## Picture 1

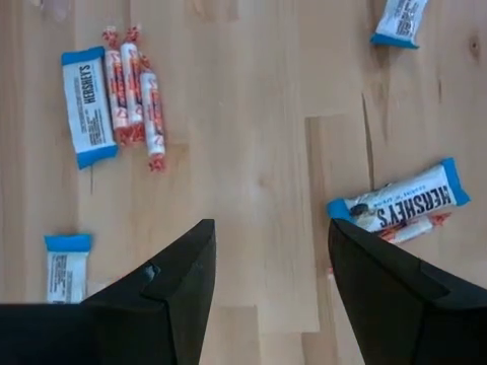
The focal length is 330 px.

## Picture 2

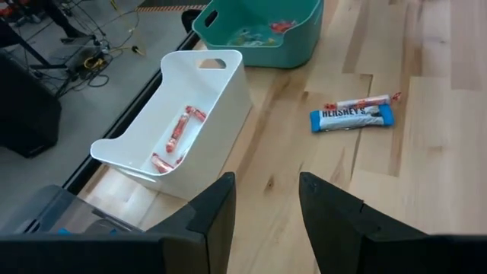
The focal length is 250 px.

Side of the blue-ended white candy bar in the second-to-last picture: left.
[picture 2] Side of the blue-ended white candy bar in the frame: right.
